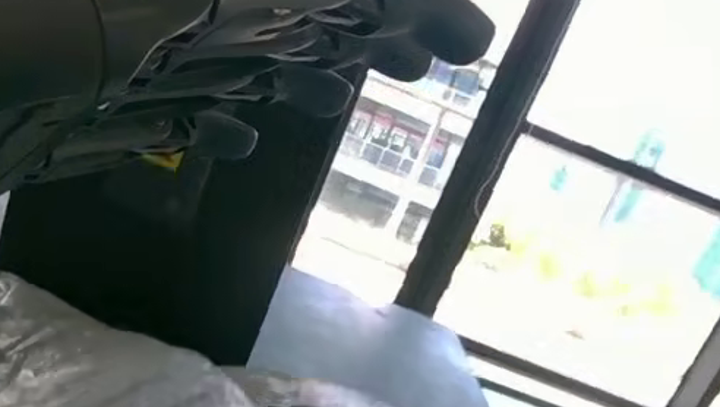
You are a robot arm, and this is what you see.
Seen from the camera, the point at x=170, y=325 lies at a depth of 29.8cm.
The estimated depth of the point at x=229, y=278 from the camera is 29.5cm.
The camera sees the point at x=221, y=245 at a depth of 29.2cm.
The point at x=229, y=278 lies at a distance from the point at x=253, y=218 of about 3.2cm.
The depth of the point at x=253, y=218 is 29.0cm.
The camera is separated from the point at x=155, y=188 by 28.6cm.
